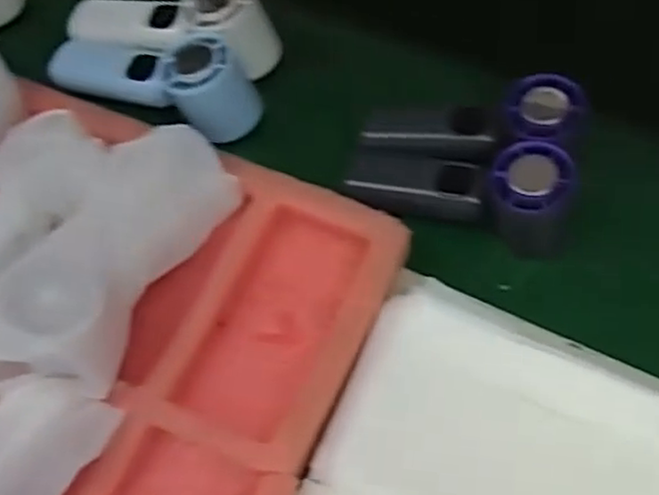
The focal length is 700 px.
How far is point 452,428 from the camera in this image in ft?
1.371

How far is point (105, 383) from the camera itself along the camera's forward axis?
40.7 centimetres

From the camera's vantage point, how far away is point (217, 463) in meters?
0.401

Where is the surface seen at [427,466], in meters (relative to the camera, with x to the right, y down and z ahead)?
(0.061, 0.134, 0.413)

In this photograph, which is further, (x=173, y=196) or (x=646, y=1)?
(x=646, y=1)

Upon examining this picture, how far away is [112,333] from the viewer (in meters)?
0.409

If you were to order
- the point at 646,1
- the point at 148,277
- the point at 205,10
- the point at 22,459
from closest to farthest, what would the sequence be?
the point at 22,459 → the point at 148,277 → the point at 205,10 → the point at 646,1

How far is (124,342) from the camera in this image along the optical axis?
1.380 ft

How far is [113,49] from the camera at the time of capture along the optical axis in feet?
1.803

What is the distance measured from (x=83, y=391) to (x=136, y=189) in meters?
0.116

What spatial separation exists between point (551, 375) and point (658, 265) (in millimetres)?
170

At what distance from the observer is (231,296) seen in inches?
17.51

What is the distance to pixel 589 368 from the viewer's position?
0.413 metres

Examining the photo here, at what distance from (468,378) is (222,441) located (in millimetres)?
151

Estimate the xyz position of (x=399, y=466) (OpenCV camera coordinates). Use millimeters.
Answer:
(43, 132, 409)

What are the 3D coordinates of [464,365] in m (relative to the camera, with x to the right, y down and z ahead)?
(0.085, 0.074, 0.422)

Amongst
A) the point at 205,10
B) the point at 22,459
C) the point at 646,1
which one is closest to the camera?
the point at 22,459

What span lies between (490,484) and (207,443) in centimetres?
17.0

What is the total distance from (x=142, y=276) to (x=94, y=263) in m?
0.031

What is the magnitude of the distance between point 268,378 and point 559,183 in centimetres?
21.4

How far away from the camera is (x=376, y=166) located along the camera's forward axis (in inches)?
18.96

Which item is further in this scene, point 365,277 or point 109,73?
point 109,73

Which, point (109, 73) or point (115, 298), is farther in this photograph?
point (109, 73)
